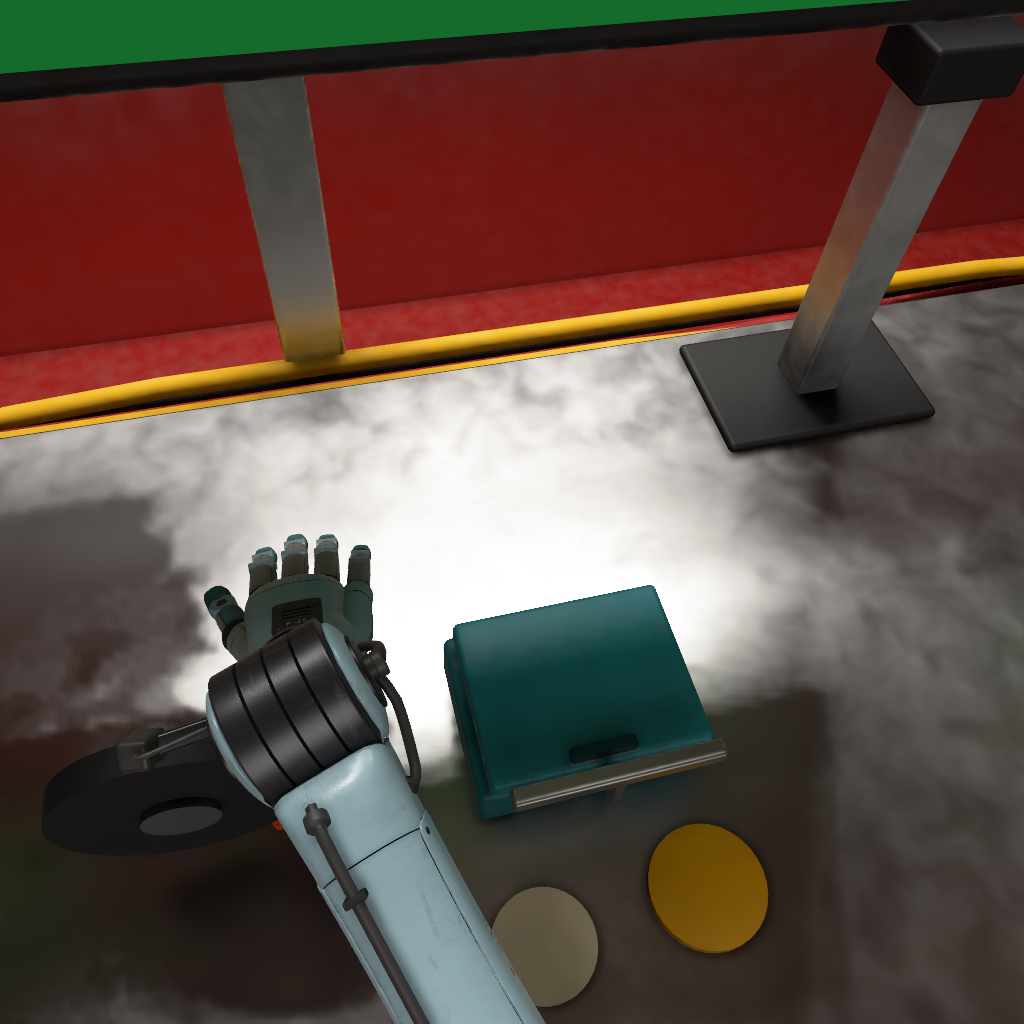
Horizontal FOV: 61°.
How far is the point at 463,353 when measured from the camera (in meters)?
1.193

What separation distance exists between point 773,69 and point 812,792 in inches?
77.81

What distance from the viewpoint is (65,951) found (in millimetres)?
714

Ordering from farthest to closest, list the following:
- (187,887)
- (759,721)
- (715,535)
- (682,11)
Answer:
(715,535) > (759,721) > (187,887) > (682,11)

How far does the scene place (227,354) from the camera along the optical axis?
2348 mm

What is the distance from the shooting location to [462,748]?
2.684ft

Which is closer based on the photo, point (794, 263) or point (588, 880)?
point (588, 880)

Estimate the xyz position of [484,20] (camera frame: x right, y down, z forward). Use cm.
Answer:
(-1.7, -30.8, 54.9)

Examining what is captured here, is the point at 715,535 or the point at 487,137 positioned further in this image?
the point at 487,137

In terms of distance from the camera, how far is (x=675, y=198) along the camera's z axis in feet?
8.012

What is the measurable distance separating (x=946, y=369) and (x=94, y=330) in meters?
2.057

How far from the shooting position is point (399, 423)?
1056mm

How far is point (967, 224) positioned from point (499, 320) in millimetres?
1592

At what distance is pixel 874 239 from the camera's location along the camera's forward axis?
90.2cm

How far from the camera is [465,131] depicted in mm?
2118

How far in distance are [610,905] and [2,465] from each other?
2.645 ft

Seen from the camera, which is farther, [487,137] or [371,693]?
[487,137]

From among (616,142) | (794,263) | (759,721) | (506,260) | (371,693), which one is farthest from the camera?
(794,263)

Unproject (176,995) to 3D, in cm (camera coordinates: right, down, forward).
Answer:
(-26.8, 38.7, 70.0)

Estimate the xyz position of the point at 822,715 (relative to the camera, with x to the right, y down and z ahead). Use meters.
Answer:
(0.306, 0.201, 0.864)

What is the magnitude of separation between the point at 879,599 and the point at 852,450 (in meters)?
0.209

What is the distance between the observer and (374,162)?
2124 mm

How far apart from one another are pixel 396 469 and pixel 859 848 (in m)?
0.613
